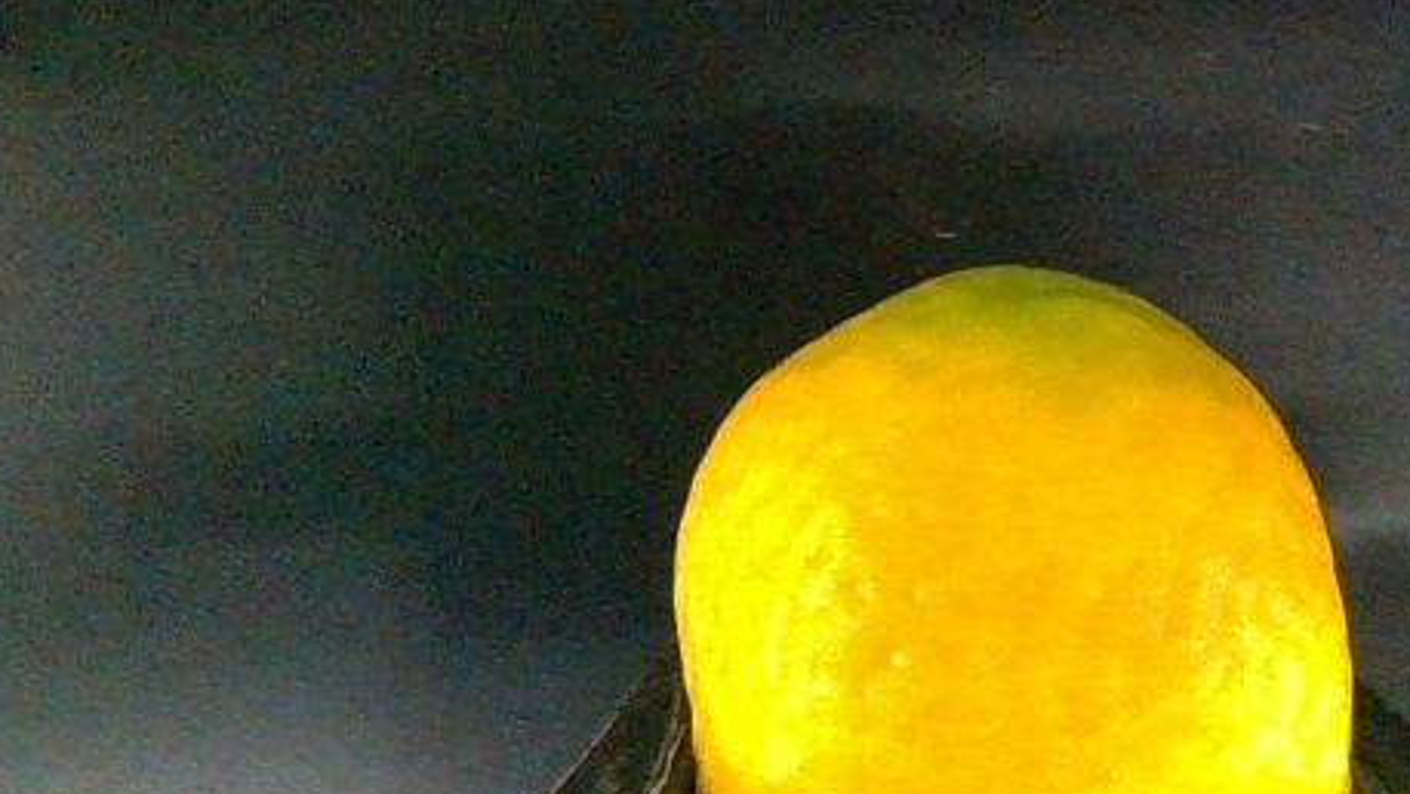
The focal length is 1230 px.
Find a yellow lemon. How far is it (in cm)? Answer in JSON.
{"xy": [1011, 700], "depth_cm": 7.4}
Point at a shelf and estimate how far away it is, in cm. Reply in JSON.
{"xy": [826, 29], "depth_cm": 13.7}
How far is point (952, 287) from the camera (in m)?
0.09
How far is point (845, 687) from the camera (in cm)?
7.5
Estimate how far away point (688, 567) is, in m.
0.09
